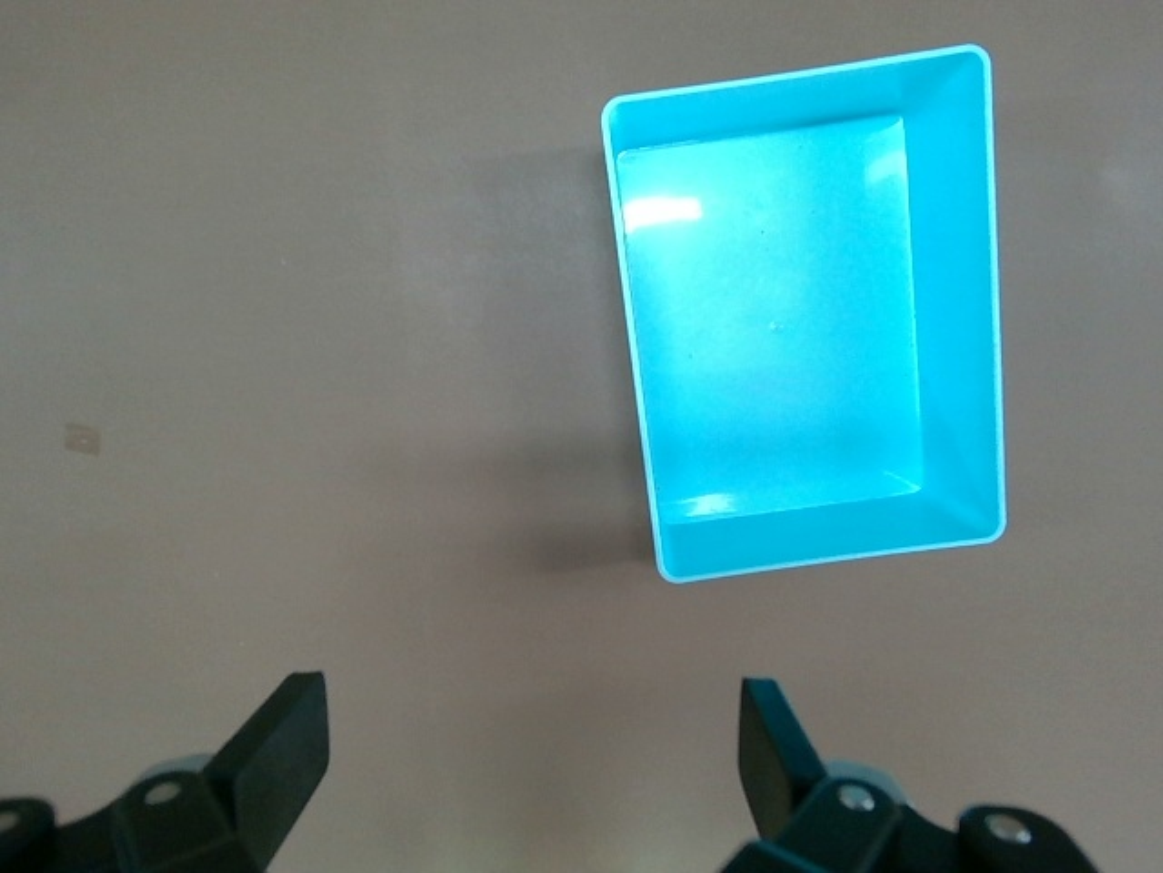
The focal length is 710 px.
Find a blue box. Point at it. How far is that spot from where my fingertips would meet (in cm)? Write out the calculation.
Where the fingertips would meet: at (539, 695), depth ≈ 16.4 cm
Blue box: at (805, 226), depth ≈ 54.0 cm
Forward = object depth - fingertip depth = 54.0 - 16.4 = 37.6 cm
Right of the fingertips ≈ 18.0 cm
Down from the fingertips ≈ -22.4 cm
Total distance = √(forward² + right² + down²) = √(37.6² + 18.0² + (-22.4)²) = 47.3 cm
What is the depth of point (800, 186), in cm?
53.5
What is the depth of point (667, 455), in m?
0.571
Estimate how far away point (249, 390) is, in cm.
56.4
